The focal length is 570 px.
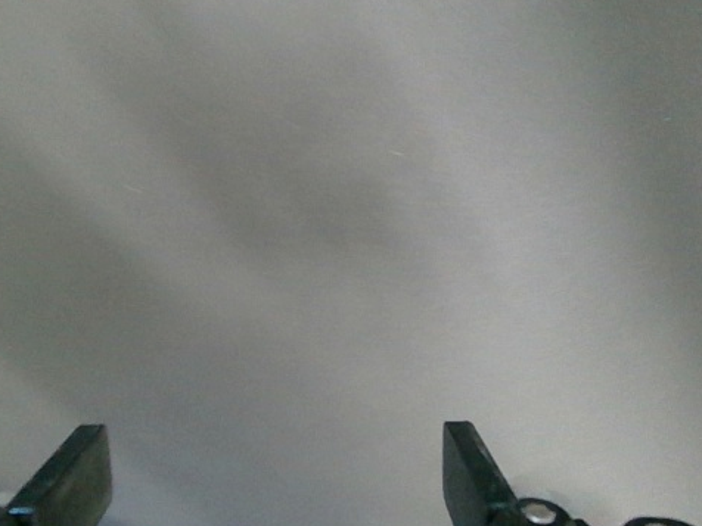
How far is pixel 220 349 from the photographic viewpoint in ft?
1.147

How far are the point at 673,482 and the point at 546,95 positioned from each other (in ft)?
1.103

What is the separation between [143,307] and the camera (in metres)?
0.328

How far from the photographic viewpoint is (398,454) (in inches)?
16.24

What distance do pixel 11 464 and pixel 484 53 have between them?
16.07 inches

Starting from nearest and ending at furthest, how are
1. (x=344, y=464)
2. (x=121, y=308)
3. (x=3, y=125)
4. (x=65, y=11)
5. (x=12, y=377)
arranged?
(x=65, y=11) < (x=3, y=125) < (x=121, y=308) < (x=12, y=377) < (x=344, y=464)

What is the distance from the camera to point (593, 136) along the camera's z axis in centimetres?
29.2

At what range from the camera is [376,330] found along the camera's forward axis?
1.147 feet

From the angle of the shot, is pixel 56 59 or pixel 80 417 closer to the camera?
pixel 56 59

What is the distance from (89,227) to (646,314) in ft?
1.079

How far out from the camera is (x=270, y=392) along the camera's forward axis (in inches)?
14.64

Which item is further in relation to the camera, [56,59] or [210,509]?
[210,509]

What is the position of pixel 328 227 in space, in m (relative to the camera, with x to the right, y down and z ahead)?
(-0.013, -0.019, 0.308)

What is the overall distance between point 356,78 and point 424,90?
0.108 ft

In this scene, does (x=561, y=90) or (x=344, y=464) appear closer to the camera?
(x=561, y=90)

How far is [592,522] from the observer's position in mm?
472

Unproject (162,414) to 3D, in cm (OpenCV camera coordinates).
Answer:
(-12.6, 10.1, 37.6)

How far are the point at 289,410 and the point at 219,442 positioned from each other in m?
0.058

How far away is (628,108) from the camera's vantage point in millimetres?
285

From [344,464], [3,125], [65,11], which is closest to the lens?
[65,11]

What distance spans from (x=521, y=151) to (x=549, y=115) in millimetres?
21

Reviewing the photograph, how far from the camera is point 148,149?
27.7 centimetres

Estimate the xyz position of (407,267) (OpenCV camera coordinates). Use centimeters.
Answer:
(3.2, 0.2, 32.7)
